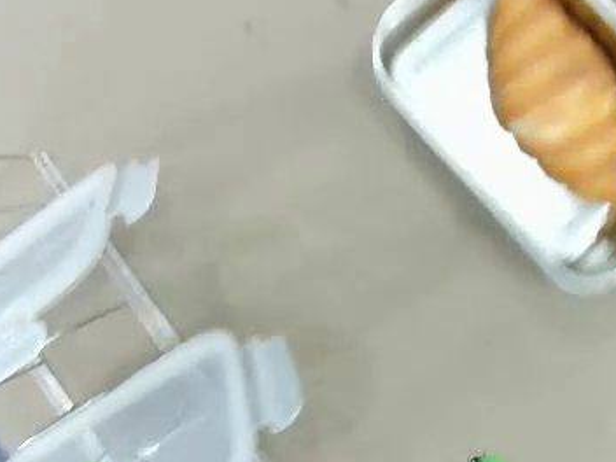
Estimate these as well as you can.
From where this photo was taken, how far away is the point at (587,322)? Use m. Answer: Approximately 0.370m
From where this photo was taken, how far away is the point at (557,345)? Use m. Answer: Approximately 0.373m
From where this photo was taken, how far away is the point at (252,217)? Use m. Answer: Approximately 0.382m
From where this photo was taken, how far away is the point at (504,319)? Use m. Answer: Approximately 0.374m
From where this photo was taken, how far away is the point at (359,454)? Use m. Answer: Approximately 0.387m
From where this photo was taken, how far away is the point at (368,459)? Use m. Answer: Approximately 0.387m
